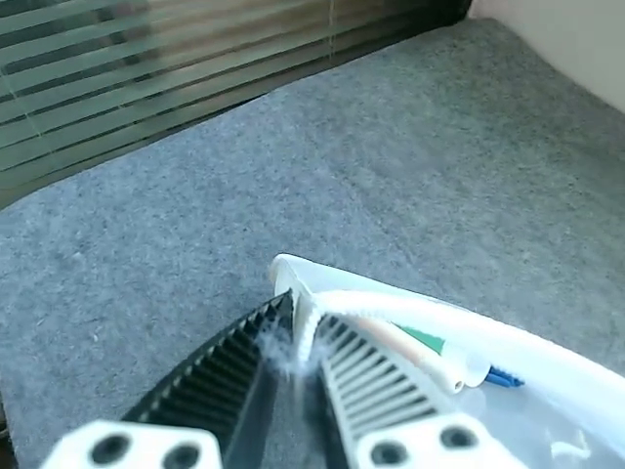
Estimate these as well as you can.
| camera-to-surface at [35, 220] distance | 38.5cm. |
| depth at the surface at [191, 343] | 31.8cm. |
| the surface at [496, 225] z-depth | 37.0cm. |
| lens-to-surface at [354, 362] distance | 10.1cm. |
